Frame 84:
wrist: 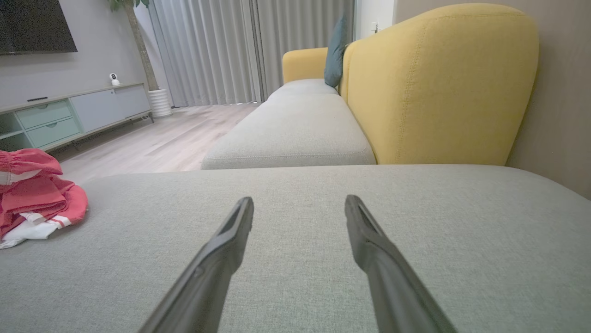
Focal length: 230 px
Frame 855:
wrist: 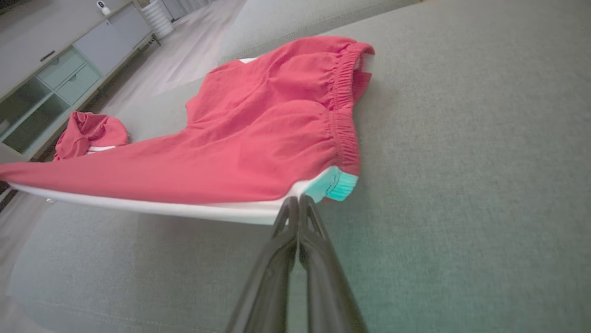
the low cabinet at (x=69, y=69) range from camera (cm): 178.3
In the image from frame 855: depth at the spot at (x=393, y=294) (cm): 15.6
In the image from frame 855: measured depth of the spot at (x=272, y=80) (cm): 25.9
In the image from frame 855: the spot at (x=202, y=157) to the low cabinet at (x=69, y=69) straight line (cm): 254.9
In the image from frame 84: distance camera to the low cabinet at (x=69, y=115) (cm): 192.7
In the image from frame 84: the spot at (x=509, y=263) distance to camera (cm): 23.8
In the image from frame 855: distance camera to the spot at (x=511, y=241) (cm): 14.3
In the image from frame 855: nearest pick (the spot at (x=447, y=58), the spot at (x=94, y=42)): spot at (x=447, y=58)
